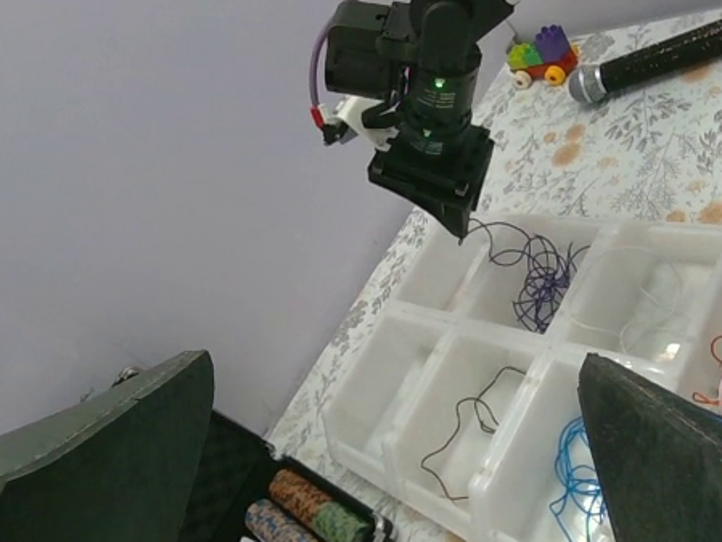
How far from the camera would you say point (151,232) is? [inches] 30.7 inches from the camera.
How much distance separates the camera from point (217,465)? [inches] I'd say 30.1 inches.
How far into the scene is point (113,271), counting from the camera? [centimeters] It's roughly 75.7 centimeters from the lens.
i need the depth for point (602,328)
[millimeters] About 572 millimeters from the camera.
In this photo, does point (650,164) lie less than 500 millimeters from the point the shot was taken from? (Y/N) N.
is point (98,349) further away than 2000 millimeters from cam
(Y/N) N.
